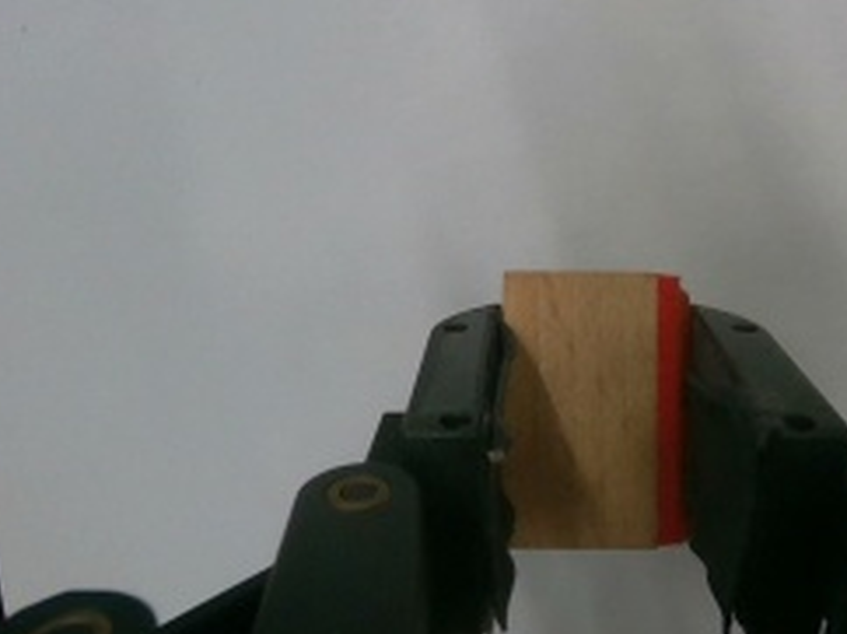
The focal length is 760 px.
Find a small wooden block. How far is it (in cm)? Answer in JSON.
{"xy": [593, 404], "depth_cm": 9.5}
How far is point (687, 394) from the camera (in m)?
0.093
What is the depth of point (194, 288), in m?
0.156
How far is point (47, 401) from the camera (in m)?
0.151
